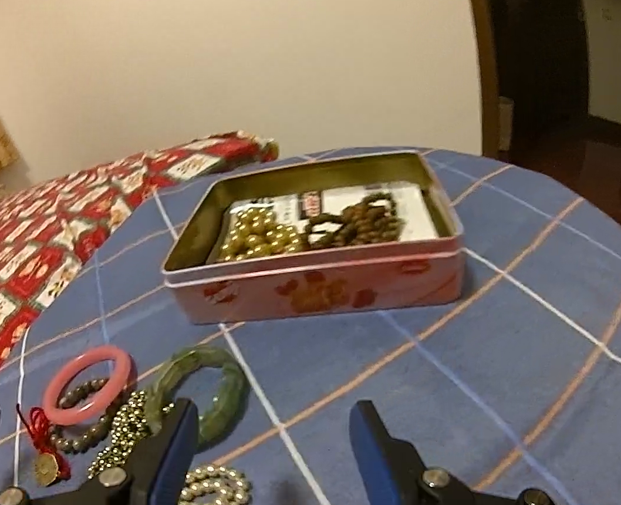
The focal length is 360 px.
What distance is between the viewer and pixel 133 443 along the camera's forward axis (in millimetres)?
163

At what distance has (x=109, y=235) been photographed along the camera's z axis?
1.363 feet

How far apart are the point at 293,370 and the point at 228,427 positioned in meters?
0.050

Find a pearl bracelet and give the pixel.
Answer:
(215,495)

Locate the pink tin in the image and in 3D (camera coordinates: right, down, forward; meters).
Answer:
[320, 292], at (0.006, 0.024, 0.222)

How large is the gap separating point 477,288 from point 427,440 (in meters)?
0.115

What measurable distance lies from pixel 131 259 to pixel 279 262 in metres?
0.201

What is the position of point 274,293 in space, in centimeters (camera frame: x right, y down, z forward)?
(-2.2, 2.6, 22.5)

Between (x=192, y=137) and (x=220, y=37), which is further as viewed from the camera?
(x=192, y=137)

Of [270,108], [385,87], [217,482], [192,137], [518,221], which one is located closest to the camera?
[217,482]

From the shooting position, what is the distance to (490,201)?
29.8 cm

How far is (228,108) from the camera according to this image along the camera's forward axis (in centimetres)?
152.6

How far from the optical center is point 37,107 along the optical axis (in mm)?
1777

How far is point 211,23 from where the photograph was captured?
1.273 meters

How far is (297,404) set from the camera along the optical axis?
18.0cm

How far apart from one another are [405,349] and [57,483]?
9.17 inches

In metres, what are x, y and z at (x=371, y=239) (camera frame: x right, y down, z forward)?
(0.045, -0.010, 0.263)

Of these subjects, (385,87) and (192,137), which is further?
(192,137)

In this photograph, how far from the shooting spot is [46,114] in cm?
181.1
